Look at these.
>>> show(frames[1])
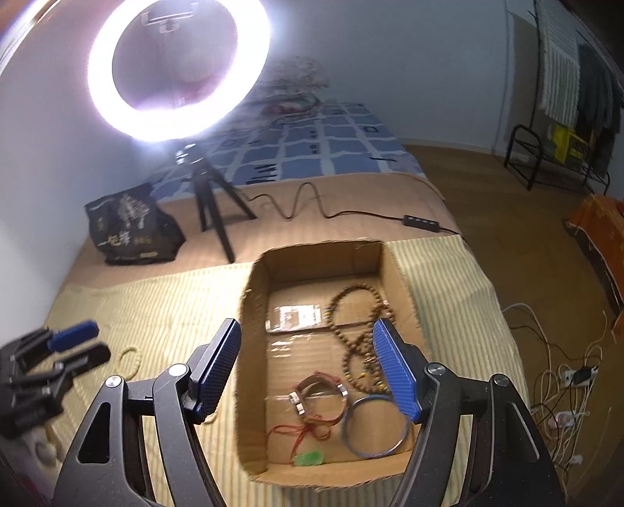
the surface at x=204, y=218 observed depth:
0.444 m
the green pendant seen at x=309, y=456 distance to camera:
0.179 m
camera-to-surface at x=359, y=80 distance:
1.163 m
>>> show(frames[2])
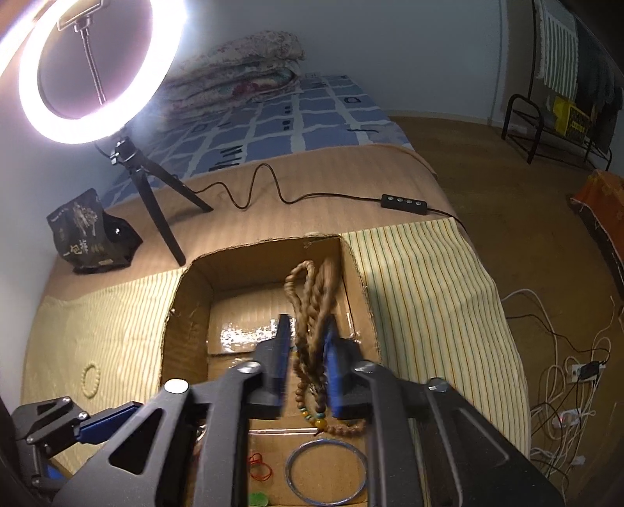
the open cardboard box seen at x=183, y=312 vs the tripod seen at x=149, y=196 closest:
the open cardboard box
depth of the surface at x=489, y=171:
0.879 m
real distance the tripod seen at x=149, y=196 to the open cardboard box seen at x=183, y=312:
0.180 m
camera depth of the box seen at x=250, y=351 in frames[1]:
0.235 m
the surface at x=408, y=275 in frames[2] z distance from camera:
0.249 m
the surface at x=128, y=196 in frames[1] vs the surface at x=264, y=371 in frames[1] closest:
the surface at x=264, y=371 in frames[1]
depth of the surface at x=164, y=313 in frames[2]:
0.270 m
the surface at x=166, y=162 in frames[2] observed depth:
0.603 m
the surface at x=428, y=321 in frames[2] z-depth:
0.214 m
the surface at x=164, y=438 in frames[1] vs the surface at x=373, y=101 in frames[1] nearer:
the surface at x=164, y=438 in frames[1]
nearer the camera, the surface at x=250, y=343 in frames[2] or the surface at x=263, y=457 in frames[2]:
the surface at x=263, y=457 in frames[2]
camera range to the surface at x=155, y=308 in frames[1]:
0.331 m
